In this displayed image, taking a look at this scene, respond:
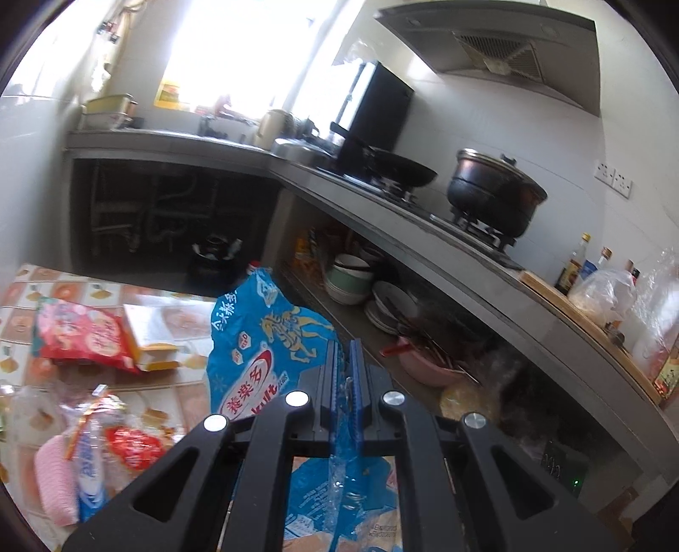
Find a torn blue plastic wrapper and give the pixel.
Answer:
[263,340]

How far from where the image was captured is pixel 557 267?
73.2 centimetres

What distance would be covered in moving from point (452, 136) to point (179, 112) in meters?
1.432

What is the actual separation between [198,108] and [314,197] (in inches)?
43.26

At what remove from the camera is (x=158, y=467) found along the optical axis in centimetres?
4.2

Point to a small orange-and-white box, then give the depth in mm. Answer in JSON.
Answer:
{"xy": [149, 336], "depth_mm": 319}

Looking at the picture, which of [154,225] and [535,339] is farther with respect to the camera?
[154,225]

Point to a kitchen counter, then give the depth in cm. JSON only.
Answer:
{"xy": [425, 229], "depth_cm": 52.3}

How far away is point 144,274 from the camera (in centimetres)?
113.4

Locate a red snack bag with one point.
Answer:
(81, 336)

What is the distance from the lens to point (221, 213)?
1292 mm

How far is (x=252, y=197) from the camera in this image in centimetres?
136.4

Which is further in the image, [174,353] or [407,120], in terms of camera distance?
[407,120]

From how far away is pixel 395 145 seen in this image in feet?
3.886

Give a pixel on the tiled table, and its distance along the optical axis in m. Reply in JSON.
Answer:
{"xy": [178, 391], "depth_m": 0.310}

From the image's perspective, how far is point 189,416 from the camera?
0.935 ft

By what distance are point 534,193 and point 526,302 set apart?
1.090 ft

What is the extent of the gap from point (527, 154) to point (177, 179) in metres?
1.601

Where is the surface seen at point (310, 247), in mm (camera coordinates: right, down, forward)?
(-122, -161, 1063)

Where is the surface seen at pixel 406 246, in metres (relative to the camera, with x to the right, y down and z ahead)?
(0.148, -0.089, 0.560)

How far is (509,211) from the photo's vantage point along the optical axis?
53.7cm

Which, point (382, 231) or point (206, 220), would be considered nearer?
point (382, 231)
